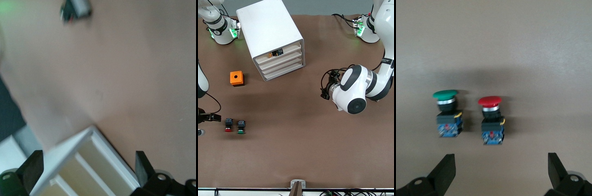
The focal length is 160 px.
Does the direction the gripper faces take it within 5 cm of the red button at (491, 119)?
(A) Yes
(B) No

A

What's the remaining forward stroke to the red button at (491, 119)?
(A) 10 cm
(B) 6 cm

A

